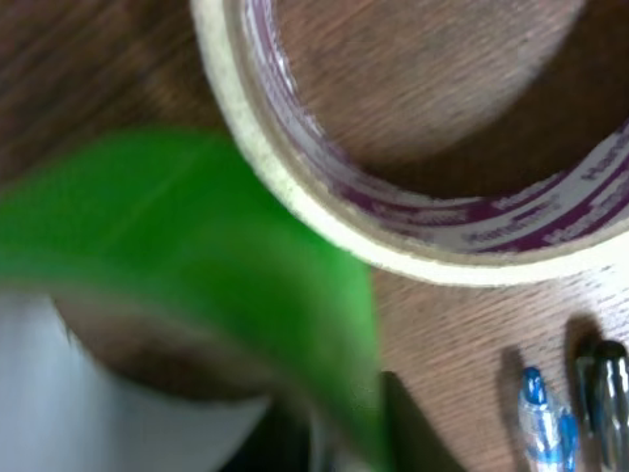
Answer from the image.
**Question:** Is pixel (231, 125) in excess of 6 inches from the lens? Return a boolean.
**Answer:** false

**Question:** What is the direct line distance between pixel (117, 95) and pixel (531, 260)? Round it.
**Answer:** 3 inches

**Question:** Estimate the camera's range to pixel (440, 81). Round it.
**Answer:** 3 inches

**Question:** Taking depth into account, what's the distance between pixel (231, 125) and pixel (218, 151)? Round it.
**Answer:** 1 inch

